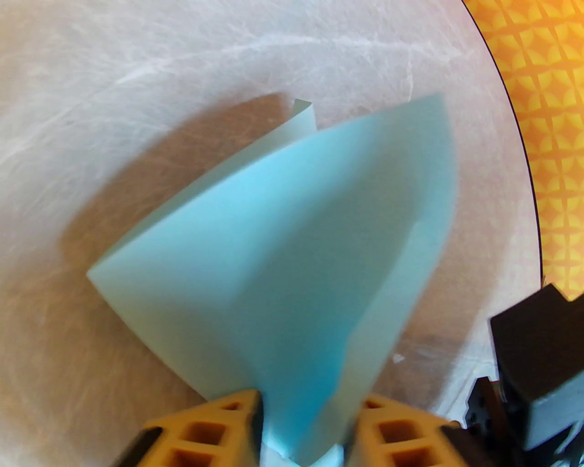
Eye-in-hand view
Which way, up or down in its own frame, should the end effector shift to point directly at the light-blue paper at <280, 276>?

up

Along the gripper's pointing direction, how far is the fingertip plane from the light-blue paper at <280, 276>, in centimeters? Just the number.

1.4

